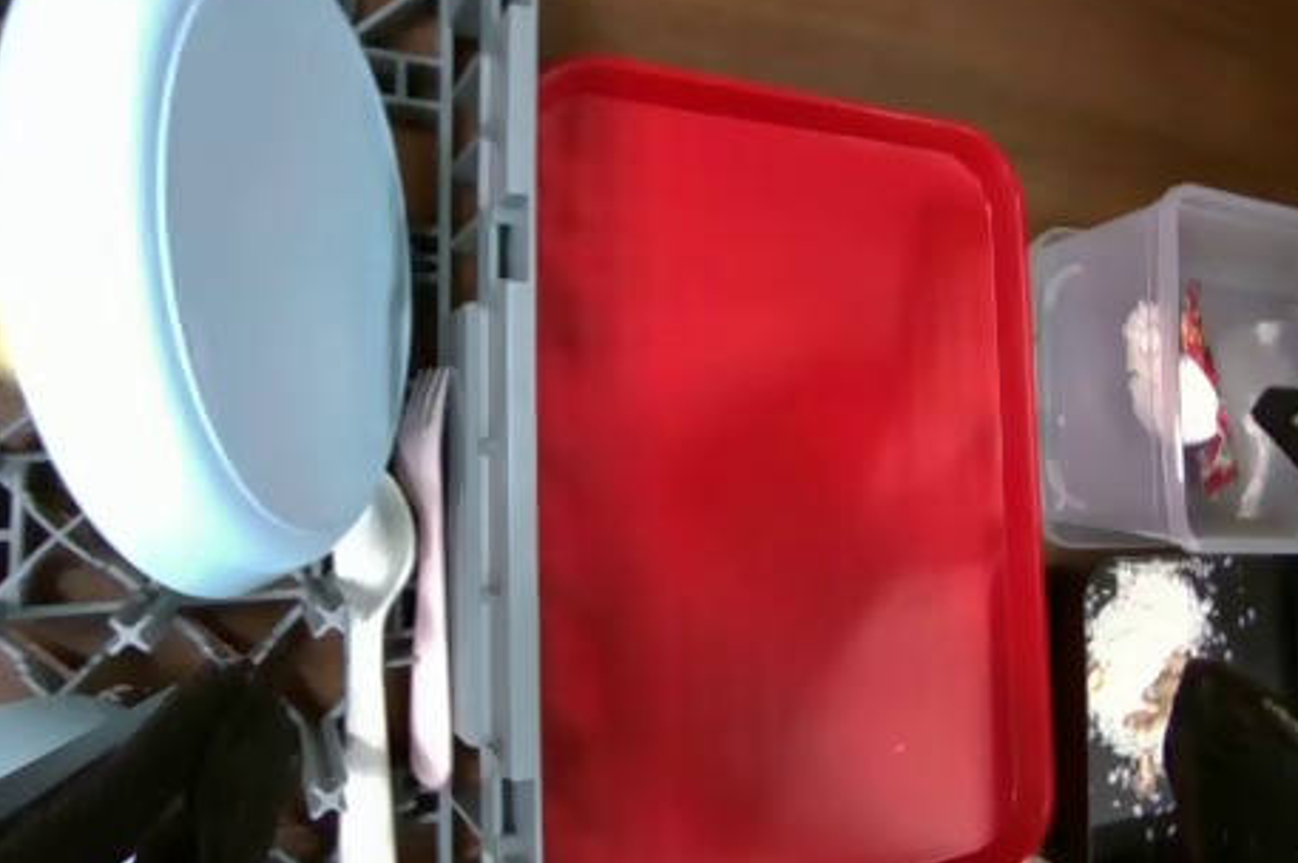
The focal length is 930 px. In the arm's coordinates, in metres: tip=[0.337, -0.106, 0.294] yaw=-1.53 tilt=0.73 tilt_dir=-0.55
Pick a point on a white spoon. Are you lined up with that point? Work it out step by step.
White spoon: at (376, 549)
Where the gripper would land if lowered straight down: (397, 558)
Offset right in the picture ≈ -0.007 m
Offset up in the picture ≈ 0.003 m
Picture right, in the arm's axes = (cos(yaw), sin(yaw)) = (cos(-1.53), sin(-1.53)) = (0.041, -0.999)
Picture up, in the arm's axes = (-sin(yaw), cos(yaw)) = (0.999, 0.041)
Move = offset right * picture right + offset up * picture up = -0.007 * (0.041, -0.999) + 0.003 * (0.999, 0.041) = (0.003, 0.007) m
Target = tip + move = (0.337, -0.106) + (0.003, 0.007) = (0.340, -0.099) m
Length of the move = sqrt(0.003^2 + 0.007^2) = 0.008 m
Lined up (within 0.02 m)? 0.008 < 0.02, so yes
